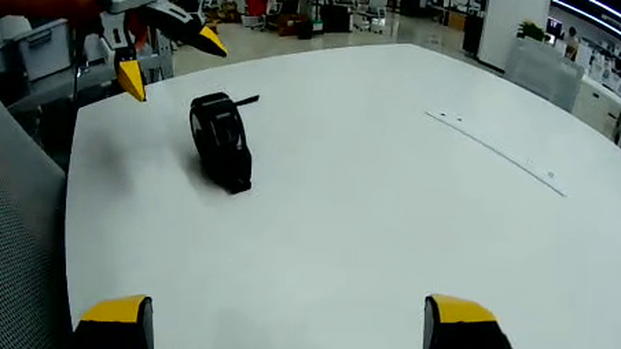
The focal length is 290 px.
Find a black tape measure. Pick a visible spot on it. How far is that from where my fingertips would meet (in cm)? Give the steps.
Where the fingertips would meet: at (300, 296), depth ≈ 12.5 cm
Black tape measure: at (217, 125), depth ≈ 28.4 cm
Forward = object depth − fingertip depth = 28.4 − 12.5 = 15.9 cm
Right of the fingertips ≈ -7.8 cm
Down from the fingertips ≈ -10.0 cm
Distance = √(forward² + right² + down²) = √(15.9² + (-7.8)² + (-10.0)²) = 20.3 cm
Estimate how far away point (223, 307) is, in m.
0.20
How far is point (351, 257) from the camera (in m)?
0.24
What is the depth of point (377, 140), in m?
0.40
